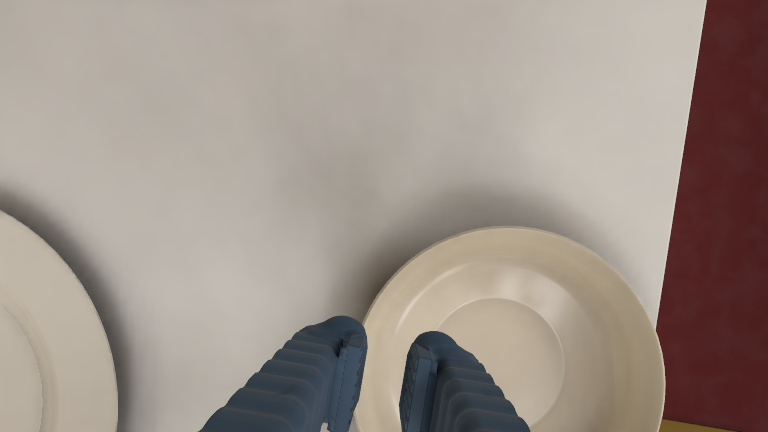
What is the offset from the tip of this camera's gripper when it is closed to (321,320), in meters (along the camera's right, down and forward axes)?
(-0.041, -0.007, 0.115)

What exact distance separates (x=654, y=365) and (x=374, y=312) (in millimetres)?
164

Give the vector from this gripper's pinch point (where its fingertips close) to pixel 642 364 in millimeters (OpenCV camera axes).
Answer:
(153, 12, 75)

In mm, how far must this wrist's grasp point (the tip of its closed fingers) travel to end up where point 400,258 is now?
126

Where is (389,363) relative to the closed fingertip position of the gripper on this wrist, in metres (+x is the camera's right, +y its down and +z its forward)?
(0.004, 0.017, 0.098)

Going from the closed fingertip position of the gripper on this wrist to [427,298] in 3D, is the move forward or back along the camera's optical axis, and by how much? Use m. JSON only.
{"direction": "forward", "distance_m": 0.101}

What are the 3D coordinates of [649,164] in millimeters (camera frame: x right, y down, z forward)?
(174, -34, 409)

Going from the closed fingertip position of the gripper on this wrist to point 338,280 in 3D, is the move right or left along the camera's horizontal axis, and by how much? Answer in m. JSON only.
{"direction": "left", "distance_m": 0.030}

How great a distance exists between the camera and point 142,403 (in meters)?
0.41

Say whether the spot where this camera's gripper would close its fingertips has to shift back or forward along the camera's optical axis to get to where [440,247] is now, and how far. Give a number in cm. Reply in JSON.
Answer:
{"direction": "forward", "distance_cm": 6.8}

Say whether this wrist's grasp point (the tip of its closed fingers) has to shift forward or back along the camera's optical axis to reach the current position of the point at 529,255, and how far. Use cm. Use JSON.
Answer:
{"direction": "forward", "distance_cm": 9.3}

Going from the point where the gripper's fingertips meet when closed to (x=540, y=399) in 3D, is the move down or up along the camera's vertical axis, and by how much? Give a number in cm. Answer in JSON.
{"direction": "down", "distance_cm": 4.2}

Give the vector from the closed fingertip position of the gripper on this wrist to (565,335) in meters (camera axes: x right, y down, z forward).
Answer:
(0.116, 0.000, 0.105)

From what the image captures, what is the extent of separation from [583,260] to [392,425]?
6.05 inches

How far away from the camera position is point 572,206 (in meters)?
0.41

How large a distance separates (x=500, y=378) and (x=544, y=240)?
0.10m

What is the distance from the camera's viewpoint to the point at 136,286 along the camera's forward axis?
1.344 ft

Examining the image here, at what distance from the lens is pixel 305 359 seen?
0.761 ft

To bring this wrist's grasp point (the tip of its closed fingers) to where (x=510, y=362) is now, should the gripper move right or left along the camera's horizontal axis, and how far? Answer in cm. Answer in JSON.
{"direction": "right", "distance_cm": 8.1}

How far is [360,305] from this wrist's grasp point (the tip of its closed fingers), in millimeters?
117
